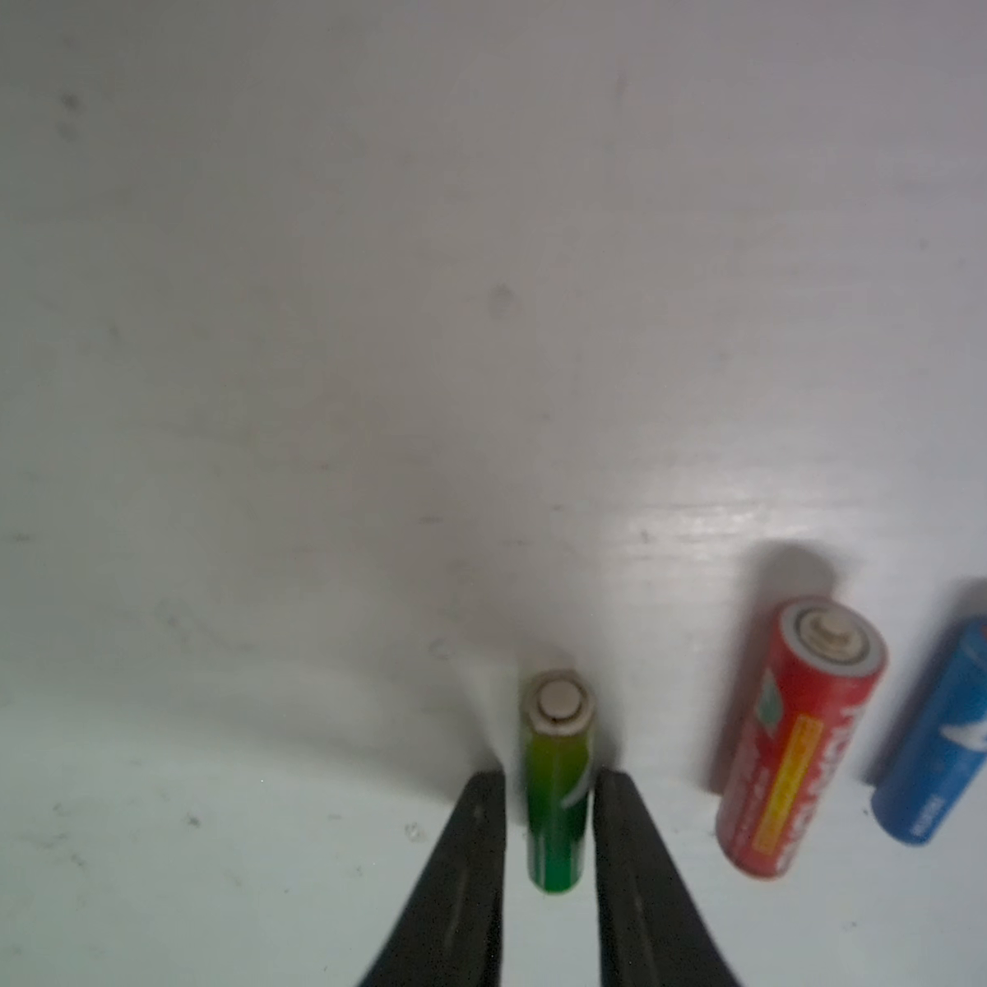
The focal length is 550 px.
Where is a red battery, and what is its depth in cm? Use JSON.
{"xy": [799, 734], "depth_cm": 7.4}
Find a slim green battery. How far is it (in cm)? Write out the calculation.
Pixel: (556, 803)
Endpoints: (522, 782), (590, 782)
Apparent size = 590 - 522 = 68 px
Real size ~ 1.0 cm
Depth = focal length * real size / apparent size = 550 * 1.0 / 68 = 8.1 cm
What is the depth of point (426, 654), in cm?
7.8
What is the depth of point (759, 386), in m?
0.060
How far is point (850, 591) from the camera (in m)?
0.078
